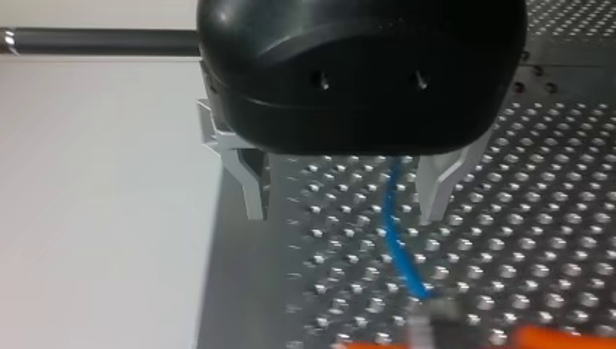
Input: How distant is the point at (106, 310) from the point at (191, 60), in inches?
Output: Approximately 13.6 inches
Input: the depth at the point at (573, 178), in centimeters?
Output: Approximately 32.4 centimeters
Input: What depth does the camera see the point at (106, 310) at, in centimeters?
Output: Approximately 24.1 centimeters
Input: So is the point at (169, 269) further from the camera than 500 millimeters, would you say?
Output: No
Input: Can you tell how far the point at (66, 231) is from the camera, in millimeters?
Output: Approximately 282 millimeters
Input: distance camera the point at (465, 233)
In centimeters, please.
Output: Approximately 27.7 centimeters
